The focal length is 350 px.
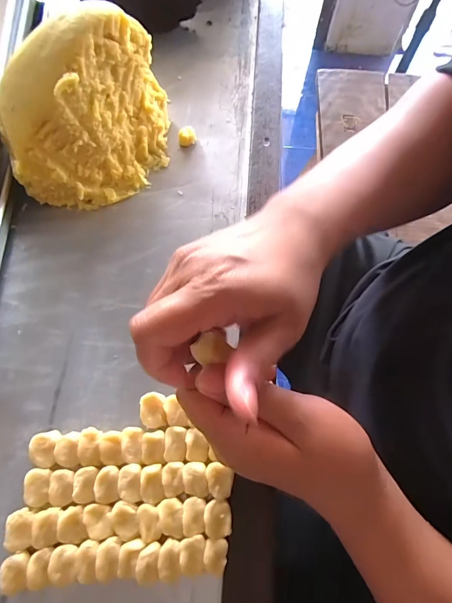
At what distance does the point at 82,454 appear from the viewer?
0.894 ft

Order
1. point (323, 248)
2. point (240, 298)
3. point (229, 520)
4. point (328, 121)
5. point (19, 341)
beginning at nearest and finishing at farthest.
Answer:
point (240, 298)
point (323, 248)
point (229, 520)
point (19, 341)
point (328, 121)

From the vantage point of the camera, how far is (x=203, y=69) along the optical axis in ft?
1.524

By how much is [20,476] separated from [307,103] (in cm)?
161.5

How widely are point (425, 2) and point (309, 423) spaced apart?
2.146 meters

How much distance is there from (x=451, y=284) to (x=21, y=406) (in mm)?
358

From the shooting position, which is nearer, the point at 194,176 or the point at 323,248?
the point at 323,248

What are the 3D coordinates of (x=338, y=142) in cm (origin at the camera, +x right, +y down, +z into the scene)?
(24.1, -34.3, 75.7)

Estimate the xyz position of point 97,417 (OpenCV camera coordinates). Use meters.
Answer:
(-0.109, 0.098, 0.299)

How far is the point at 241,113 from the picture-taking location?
438 millimetres

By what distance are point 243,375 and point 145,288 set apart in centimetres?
19.9

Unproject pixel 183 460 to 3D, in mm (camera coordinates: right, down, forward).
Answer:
(-33, 123, 276)

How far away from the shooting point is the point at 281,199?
0.817ft

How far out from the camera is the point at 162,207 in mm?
385

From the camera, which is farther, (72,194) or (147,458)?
(72,194)

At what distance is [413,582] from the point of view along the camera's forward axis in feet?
0.647

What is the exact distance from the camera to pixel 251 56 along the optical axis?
0.480 meters

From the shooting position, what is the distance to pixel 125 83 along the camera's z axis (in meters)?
0.345

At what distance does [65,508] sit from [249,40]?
0.590 metres

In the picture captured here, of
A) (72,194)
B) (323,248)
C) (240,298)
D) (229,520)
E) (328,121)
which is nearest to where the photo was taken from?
(240,298)

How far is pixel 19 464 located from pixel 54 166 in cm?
26.5

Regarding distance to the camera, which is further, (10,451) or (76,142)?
(76,142)

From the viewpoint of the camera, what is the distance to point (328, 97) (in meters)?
0.797
